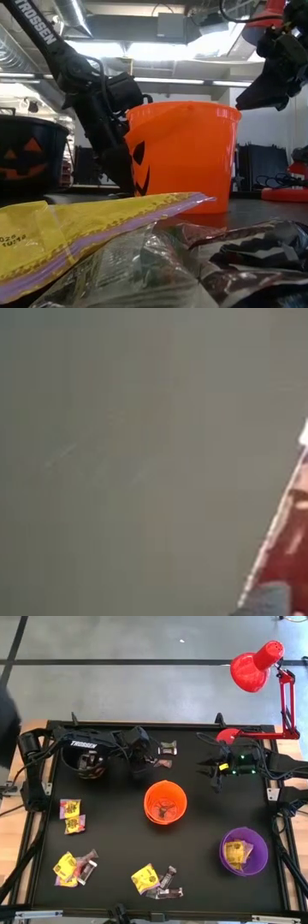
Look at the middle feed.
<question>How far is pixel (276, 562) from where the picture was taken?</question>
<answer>~11.6 centimeters.</answer>
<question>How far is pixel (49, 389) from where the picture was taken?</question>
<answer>~13.9 centimeters.</answer>
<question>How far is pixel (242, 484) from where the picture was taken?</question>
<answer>~12.3 centimeters.</answer>
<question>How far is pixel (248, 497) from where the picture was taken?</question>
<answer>~12.2 centimeters.</answer>
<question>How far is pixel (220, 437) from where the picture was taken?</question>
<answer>~12.6 centimeters.</answer>
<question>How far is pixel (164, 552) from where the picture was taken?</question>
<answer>~12.4 centimeters.</answer>
